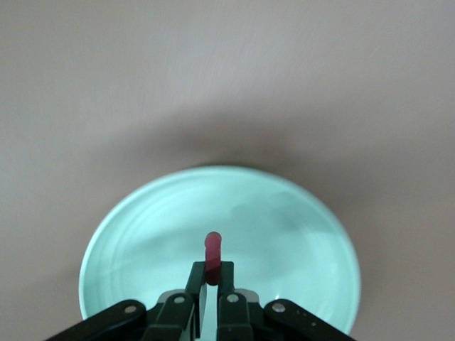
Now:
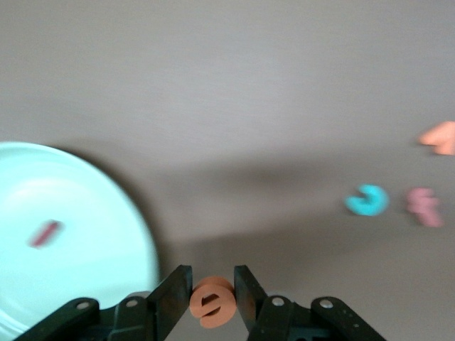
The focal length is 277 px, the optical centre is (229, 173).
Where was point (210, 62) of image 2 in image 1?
[385, 37]
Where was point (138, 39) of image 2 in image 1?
[299, 22]
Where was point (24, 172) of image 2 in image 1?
[185, 201]
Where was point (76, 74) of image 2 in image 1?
[227, 75]
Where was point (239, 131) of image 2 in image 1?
[418, 113]
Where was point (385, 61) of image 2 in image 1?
out of view
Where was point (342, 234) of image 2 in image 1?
out of view
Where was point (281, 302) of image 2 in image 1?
on the gripper
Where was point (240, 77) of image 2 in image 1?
[419, 50]
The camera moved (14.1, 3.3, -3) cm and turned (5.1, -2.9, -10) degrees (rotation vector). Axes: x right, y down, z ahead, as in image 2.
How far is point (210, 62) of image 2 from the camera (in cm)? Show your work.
Match in image 1: (385, 37)
Lens distortion: small
With the camera's turn undone = (385, 37) rotated by (-5.1, 2.9, 10) degrees = (417, 92)
Parallax in x = 417 - 210 = 207 px
Pixels from centre = 417 - 229 = 188 px
Depth = (focal length * move right - pixels from centre * move ahead) / parallax = (277 * 14.1 - 188 * (-3)) / 207 = (3905.7 - (-564)) / 207 = 4469.7 / 207 = 21.6 cm
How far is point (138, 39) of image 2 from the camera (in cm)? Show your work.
Match in image 1: (299, 22)
Lens distortion: small
With the camera's turn undone = (299, 22) rotated by (-5.1, 2.9, 10) degrees = (333, 65)
Parallax in x = 333 - 138 = 195 px
Pixels from centre = 333 - 229 = 104 px
Depth = (focal length * move right - pixels from centre * move ahead) / parallax = (277 * 14.1 - 104 * (-3)) / 195 = (3905.7 - (-312)) / 195 = 4217.7 / 195 = 21.6 cm
